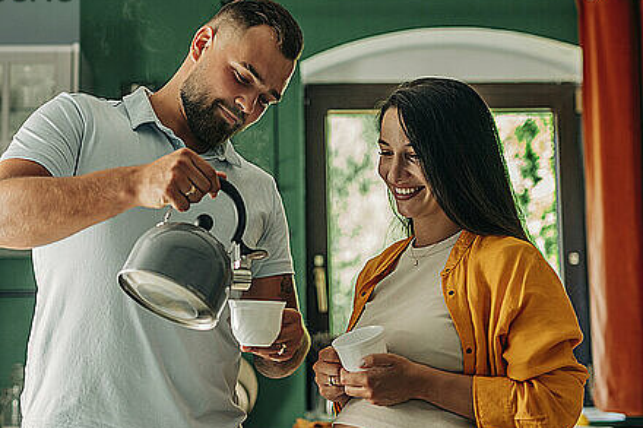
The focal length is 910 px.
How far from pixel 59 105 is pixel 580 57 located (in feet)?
8.37

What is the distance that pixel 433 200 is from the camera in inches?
63.6

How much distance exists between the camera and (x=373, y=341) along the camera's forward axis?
139 cm

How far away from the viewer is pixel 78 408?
1.52 m

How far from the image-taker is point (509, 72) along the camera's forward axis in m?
3.76

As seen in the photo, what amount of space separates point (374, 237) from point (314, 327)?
1.46 ft

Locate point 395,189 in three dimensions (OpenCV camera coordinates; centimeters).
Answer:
(13, -4, 163)

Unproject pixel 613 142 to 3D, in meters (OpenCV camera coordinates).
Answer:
(1.08, -0.26, 3.39)

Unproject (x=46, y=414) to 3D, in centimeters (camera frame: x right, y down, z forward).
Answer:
(-47, 34, 153)

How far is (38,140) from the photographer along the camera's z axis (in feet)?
4.96

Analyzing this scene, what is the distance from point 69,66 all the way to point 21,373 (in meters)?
1.13

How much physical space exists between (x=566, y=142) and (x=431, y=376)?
97.9 inches

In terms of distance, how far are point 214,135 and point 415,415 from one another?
65 cm

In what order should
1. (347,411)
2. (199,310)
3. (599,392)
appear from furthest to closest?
1. (599,392)
2. (347,411)
3. (199,310)

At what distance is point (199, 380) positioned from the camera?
1.58 meters

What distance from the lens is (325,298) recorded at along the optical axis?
11.6ft

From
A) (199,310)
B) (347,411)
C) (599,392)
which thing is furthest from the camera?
(599,392)

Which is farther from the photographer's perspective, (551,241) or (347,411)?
(551,241)

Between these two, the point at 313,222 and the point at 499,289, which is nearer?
the point at 499,289

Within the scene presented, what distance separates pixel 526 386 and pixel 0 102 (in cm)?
244

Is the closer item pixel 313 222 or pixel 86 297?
pixel 86 297

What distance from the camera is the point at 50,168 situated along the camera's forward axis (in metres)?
1.50

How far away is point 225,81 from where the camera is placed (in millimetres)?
1676
